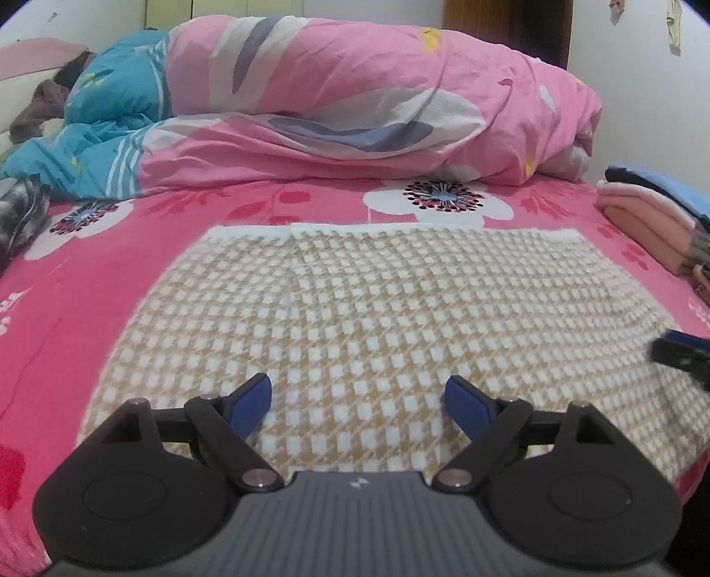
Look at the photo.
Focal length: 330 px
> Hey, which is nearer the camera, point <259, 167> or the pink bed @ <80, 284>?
The pink bed @ <80, 284>.
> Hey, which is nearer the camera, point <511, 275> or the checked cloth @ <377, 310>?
The checked cloth @ <377, 310>.
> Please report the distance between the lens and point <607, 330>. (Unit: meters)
0.202 meters.
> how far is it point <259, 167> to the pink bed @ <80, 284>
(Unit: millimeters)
324 millimeters.
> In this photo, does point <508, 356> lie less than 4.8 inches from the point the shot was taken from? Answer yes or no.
No.
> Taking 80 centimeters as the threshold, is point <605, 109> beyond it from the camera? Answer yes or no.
Yes.
